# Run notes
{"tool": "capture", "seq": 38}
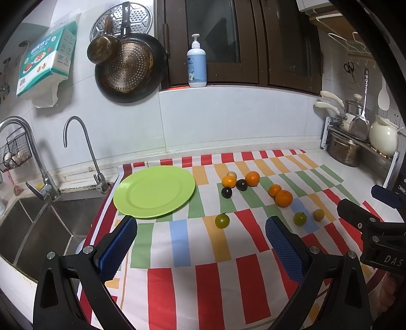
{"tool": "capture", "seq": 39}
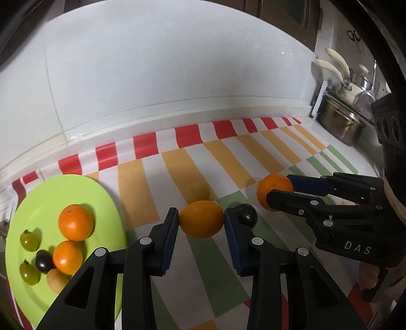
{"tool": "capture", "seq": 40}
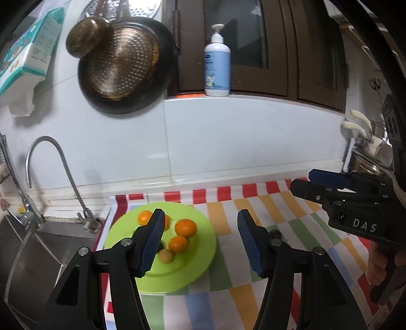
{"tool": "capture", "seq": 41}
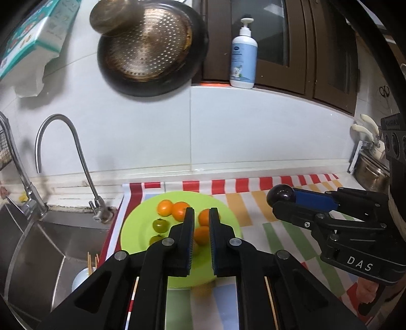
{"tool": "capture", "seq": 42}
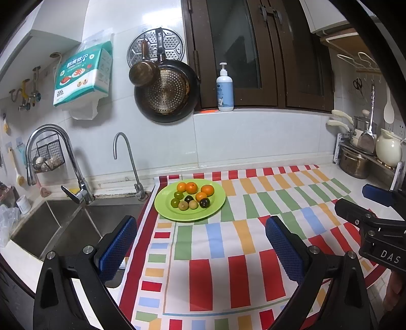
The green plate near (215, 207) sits 41.6 centimeters from the camera.
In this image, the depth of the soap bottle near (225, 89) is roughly 48.9 centimeters.
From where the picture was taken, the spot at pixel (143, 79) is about 37.7 centimeters away.
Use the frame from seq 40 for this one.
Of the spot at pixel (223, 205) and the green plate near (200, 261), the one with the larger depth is the spot at pixel (223, 205).
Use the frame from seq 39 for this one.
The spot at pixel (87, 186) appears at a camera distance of 15.2 centimeters.
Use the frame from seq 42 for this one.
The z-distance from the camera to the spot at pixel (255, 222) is 36.5 centimeters.
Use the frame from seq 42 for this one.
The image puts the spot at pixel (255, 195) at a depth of 47.4 centimeters.
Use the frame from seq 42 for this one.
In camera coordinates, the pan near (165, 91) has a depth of 44.1 centimeters.
